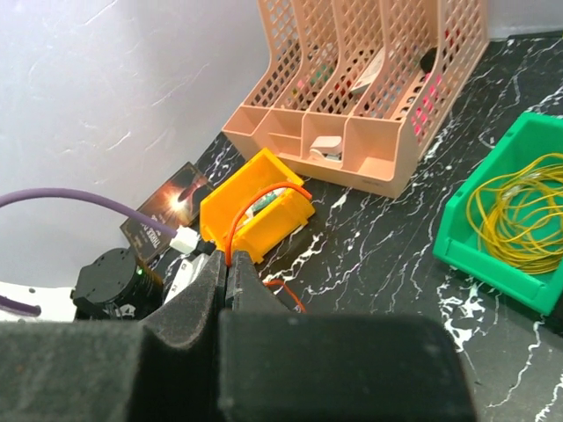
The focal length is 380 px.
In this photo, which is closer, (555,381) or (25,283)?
(555,381)

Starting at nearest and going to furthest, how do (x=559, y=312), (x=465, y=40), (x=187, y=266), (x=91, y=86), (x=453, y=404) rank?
(x=453, y=404) < (x=187, y=266) < (x=559, y=312) < (x=465, y=40) < (x=91, y=86)

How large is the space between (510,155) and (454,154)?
0.111 m

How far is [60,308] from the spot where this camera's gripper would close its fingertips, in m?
0.303

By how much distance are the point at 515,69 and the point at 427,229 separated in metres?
0.292

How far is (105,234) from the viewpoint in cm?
77.7

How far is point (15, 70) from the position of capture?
59.2 cm

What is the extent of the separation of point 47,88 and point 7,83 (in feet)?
0.200

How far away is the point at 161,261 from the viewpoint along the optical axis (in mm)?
702

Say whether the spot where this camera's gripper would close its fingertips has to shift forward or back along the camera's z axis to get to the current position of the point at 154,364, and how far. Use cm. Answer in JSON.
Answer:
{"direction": "back", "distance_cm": 10.7}

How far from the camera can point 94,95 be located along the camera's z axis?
2.255 ft

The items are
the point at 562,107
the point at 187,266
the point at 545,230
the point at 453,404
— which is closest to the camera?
the point at 453,404

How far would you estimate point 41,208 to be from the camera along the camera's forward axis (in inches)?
26.66

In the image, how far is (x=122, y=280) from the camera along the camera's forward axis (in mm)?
322

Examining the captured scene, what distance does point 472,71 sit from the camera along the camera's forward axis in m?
0.621

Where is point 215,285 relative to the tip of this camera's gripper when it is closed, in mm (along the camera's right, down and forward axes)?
(3, 1, -46)

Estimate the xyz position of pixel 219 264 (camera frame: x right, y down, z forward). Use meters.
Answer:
(-0.021, 0.018, 0.124)

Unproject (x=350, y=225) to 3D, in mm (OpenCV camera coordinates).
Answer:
(98, 21, 560)

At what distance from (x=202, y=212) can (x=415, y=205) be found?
0.324 metres

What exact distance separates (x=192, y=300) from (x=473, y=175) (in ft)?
1.343

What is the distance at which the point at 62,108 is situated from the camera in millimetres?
655

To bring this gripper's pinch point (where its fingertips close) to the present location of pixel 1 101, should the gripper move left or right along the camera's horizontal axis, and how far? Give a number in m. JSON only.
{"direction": "left", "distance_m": 0.442}

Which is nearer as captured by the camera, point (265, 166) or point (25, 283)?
point (265, 166)

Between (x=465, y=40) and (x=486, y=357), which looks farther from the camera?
(x=465, y=40)

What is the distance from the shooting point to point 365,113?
0.585 metres

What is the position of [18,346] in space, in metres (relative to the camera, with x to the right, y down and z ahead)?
(-0.022, 0.012, 0.030)

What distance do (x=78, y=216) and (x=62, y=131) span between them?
170mm
